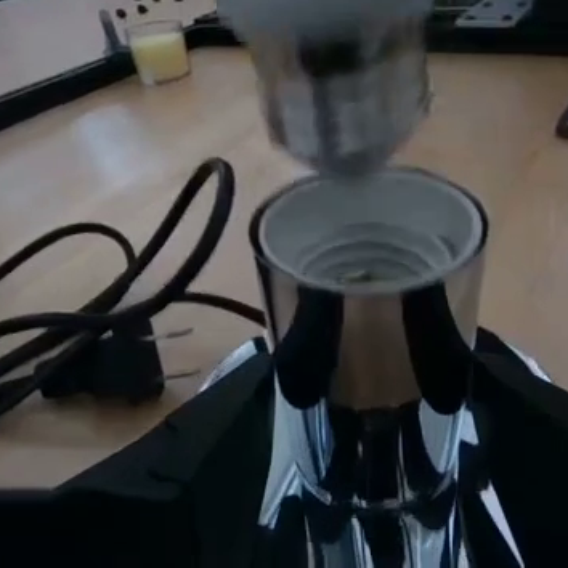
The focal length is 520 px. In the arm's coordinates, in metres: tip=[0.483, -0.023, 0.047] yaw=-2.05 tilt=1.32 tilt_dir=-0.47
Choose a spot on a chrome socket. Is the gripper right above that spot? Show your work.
Chrome socket: pixel (366, 336)
Going straight down, the gripper lands at: (370, 375)
Gap right in the picture ≈ -0.002 m
Gap up in the picture ≈ -0.018 m (measured in the arm's xy plane; from this camera angle, the point appears above the landing spot)
Picture right, in the arm's axes = (cos(yaw), sin(yaw)) = (cos(-2.05), sin(-2.05)) = (-0.461, -0.887)
Picture up, in the arm's axes = (-sin(yaw), cos(yaw)) = (0.887, -0.461)
Move = gap right × picture right + gap up × picture up = -0.002 × (-0.461, -0.887) + (-0.018) × (0.887, -0.461) = (-0.015, 0.010) m
Target = tip + move = (0.483, -0.023) + (-0.015, 0.010) = (0.468, -0.013) m
Length of the move = √((-0.015)² + 0.010²) = 0.018 m
Lined up (within 0.02 m)? 0.018 < 0.02, so yes
